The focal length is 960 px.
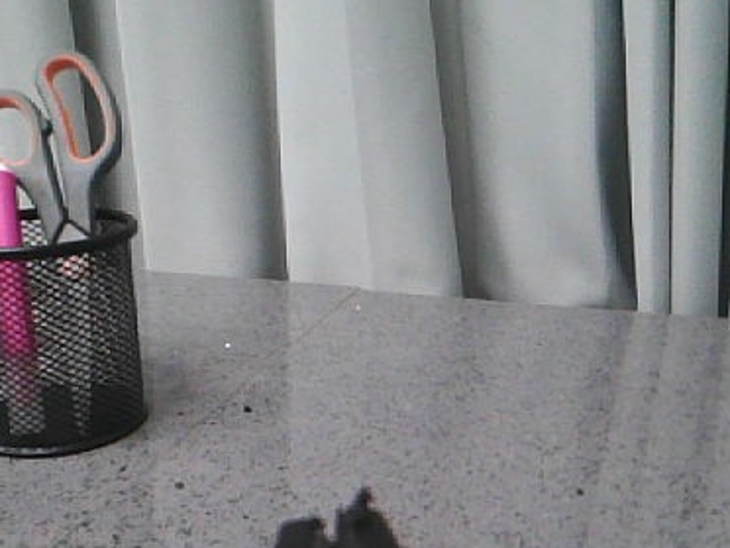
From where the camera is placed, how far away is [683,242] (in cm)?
62.1

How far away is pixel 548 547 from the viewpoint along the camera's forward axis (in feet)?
1.155

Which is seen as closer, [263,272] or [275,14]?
[275,14]

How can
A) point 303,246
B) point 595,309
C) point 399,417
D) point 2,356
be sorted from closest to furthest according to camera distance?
1. point 2,356
2. point 399,417
3. point 595,309
4. point 303,246

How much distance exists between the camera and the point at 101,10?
726 mm

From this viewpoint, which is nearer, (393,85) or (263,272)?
(393,85)

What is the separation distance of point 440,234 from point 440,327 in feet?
0.319

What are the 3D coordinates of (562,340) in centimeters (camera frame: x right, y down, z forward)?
(11.7, 4.0, 57.1)

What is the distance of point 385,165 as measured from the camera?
65.8 cm

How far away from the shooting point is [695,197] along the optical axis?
61.2 centimetres

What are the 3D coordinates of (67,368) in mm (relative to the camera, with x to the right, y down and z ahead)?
(-135, 43, 433)

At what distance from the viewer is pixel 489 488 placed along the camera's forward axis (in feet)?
1.302

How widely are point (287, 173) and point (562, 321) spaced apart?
22.4 centimetres

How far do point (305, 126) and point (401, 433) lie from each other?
0.958 ft

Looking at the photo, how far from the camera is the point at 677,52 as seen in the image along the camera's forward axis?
1.955 feet

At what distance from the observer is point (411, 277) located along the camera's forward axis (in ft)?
2.221

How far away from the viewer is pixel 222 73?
69.6cm

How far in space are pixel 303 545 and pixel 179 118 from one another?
0.630 m

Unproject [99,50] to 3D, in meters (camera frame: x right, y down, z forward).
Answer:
(-0.202, -0.169, 0.736)

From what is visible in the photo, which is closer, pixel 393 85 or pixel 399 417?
pixel 399 417

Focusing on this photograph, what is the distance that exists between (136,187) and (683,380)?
437mm

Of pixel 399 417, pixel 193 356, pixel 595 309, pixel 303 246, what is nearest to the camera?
pixel 399 417

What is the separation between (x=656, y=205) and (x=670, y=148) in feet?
0.117
